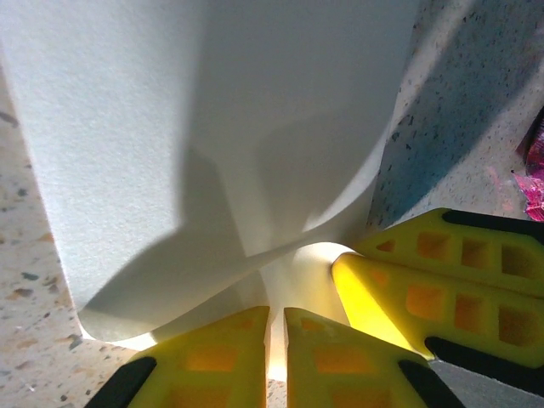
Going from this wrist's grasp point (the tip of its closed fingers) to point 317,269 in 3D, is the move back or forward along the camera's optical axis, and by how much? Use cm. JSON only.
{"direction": "forward", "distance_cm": 1.9}

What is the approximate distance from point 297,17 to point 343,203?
0.192 feet

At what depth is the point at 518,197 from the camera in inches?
10.88

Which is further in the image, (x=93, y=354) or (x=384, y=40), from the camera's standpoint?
(x=384, y=40)

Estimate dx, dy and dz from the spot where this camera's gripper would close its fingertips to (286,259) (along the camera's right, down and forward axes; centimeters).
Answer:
(0.3, -1.7, 0.7)

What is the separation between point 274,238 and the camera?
0.308 feet

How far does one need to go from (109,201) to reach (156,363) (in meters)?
0.032

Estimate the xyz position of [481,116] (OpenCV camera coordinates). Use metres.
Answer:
(0.102, -0.043, 0.160)

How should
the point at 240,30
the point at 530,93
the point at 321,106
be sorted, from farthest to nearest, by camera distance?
the point at 530,93
the point at 321,106
the point at 240,30

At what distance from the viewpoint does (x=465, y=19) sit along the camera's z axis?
0.118 m

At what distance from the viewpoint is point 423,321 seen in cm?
8.9

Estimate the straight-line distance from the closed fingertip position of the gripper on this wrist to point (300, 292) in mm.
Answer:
20

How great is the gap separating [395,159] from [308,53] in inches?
2.40

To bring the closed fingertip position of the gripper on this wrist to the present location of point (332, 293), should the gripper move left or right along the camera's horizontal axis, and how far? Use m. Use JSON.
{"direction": "right", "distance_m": 0.021}

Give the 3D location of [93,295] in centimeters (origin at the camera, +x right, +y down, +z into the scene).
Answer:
(-3.6, 1.8, 6.5)

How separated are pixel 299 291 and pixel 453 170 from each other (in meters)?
0.107

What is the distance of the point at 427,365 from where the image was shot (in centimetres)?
6.2

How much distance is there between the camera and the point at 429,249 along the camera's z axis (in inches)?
4.42

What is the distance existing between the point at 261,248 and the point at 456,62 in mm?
104

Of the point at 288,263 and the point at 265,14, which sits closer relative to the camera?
the point at 265,14

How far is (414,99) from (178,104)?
0.288 ft

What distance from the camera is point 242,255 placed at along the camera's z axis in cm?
8.8

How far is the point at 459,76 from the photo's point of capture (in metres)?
0.131

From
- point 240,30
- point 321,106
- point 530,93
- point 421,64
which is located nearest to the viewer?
point 240,30

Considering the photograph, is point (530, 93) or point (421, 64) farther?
point (530, 93)

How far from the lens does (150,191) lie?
0.214 feet

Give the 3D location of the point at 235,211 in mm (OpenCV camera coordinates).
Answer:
(-9, 2, 81)
